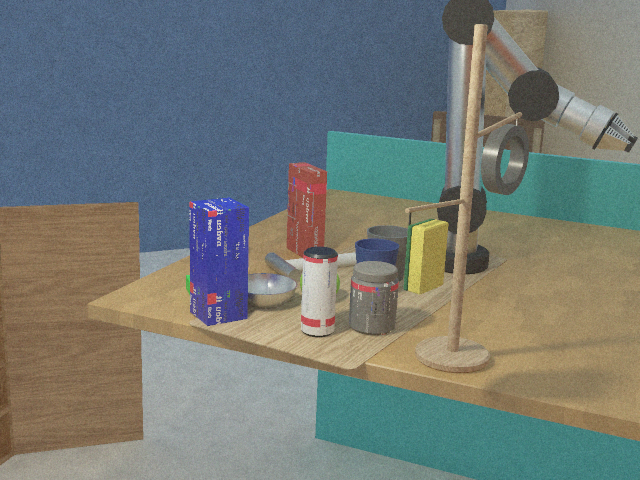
(1) What is the depth value of pixel <527, 60>?
Options: 0.78m | 1.61m | 0.18m | 0.38m
Solution: 1.61m
(2) how far behind the jar @ <373, 298>, depth-wise, is pixel <114, 325>?
Options: 0.65m | 1.73m | 1.06m
Solution: 1.06m
(3) how far away is the box @ <219, 260> from the camera in this shot
Options: 2.38m | 1.35m
Solution: 1.35m
(4) Pixel <411, 439> — depth?
Options: 0.66m | 1.27m | 4.68m | 2.44m
Solution: 2.44m
(5) The bowl @ <269, 286> and pixel <26, 30>: which is further from the camera?
Options: the bowl @ <269, 286> | pixel <26, 30>
Solution: pixel <26, 30>
(6) Let me know whether pixel <384, 311> is farther from the camera than 1.8m.
Options: Yes | No
Solution: No
(7) From this vantage point, how far off is pixel <543, 105>?
Options: 1.61m | 2.45m
Solution: 1.61m
